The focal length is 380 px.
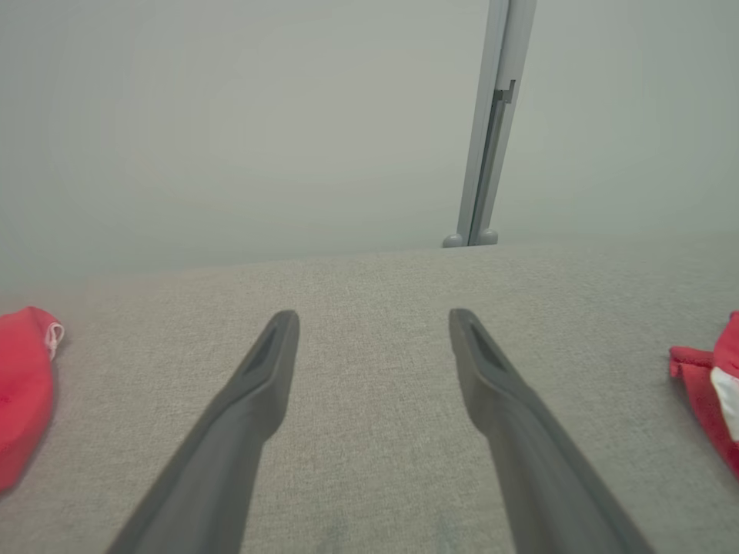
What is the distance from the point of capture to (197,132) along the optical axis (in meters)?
0.565

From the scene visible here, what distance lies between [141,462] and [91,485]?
0.079 ft

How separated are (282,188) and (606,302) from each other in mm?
495

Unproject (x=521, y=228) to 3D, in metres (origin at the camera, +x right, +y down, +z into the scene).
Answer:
(0.311, -0.100, 0.765)

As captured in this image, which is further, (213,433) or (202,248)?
(202,248)

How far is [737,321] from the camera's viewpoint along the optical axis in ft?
0.832

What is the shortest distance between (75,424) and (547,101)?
0.736 m

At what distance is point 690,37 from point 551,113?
10.23 inches

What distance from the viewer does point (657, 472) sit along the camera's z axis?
18.4 cm

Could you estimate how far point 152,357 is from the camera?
26.4cm

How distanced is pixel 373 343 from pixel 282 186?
0.431 m

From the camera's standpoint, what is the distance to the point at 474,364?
0.083 m

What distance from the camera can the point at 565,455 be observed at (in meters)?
0.061

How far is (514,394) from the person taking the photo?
74mm

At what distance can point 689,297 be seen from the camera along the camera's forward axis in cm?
32.1

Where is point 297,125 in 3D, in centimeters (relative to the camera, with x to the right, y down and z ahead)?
(-10.7, -22.9, 58.3)

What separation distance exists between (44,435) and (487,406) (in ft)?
0.844

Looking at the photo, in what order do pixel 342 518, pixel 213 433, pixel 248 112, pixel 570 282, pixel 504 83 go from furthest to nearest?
1. pixel 504 83
2. pixel 248 112
3. pixel 570 282
4. pixel 342 518
5. pixel 213 433

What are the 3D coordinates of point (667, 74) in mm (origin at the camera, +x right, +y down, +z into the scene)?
(516, -354, 633)

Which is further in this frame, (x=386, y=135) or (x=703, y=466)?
(x=386, y=135)

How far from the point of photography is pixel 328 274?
36.9 cm

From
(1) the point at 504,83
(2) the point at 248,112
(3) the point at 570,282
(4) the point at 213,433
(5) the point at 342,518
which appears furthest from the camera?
(1) the point at 504,83

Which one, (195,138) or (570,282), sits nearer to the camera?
(570,282)
